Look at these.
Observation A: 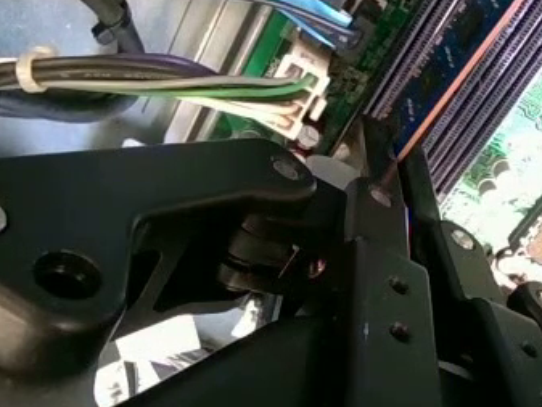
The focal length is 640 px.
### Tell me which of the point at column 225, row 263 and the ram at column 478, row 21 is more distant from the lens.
the ram at column 478, row 21

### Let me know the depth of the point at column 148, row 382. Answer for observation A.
about 0.198 m

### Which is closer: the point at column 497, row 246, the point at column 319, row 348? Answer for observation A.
the point at column 319, row 348

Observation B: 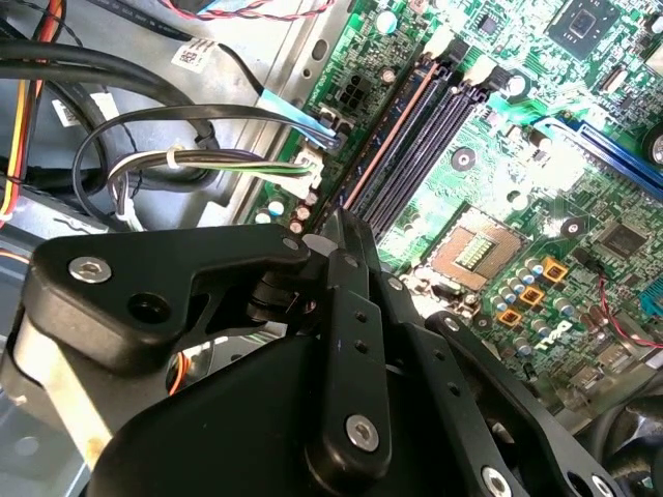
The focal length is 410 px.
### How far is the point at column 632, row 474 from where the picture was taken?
about 0.197 m

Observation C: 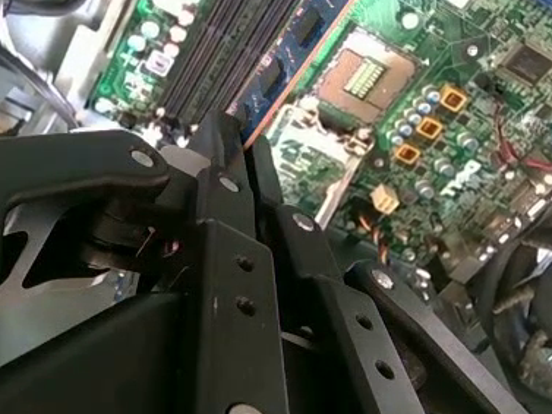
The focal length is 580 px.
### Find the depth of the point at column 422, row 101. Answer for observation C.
about 0.305 m

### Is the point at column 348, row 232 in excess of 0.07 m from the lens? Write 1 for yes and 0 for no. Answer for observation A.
1

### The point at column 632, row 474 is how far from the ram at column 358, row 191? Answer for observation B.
about 0.190 m

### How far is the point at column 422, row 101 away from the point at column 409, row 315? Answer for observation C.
about 0.213 m

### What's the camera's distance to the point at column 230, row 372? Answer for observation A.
about 0.076 m

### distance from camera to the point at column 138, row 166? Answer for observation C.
about 0.107 m

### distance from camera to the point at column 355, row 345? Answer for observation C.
about 0.086 m

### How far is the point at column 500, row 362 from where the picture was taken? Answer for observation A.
about 0.084 m

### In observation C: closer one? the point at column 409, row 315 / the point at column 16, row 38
the point at column 409, row 315

